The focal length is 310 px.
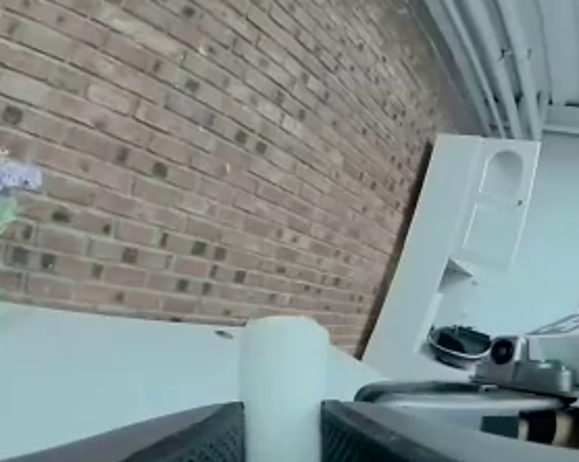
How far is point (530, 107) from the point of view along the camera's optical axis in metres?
1.989

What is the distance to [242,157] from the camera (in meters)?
0.994

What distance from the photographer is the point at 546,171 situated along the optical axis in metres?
2.302

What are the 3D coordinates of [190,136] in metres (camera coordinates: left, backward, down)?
(0.278, -0.858, -0.272)

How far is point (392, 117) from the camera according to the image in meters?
1.535

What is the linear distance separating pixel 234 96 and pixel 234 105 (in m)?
0.026

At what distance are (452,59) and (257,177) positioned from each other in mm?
1831

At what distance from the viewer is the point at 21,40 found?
1.699 feet

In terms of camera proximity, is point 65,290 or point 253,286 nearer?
point 65,290

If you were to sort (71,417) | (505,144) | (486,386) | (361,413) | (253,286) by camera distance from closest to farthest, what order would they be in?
(361,413)
(486,386)
(71,417)
(253,286)
(505,144)

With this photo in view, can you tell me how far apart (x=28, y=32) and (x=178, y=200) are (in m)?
0.572

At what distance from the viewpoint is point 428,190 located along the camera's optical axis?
5.668 ft

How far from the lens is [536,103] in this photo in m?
1.955

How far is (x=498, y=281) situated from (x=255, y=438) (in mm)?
2833

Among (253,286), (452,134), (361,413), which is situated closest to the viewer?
(361,413)

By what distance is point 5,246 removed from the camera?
582 mm

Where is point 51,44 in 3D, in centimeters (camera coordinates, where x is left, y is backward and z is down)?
(53.9, -56.5, -43.7)

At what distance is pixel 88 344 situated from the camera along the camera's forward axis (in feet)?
1.965

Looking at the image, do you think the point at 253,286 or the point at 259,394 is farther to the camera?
the point at 253,286

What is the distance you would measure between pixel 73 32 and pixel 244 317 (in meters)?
1.022

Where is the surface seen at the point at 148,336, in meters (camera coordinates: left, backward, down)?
(0.372, -0.763, 0.276)

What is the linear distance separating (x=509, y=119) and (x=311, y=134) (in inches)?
81.45

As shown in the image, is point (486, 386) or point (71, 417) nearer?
point (486, 386)
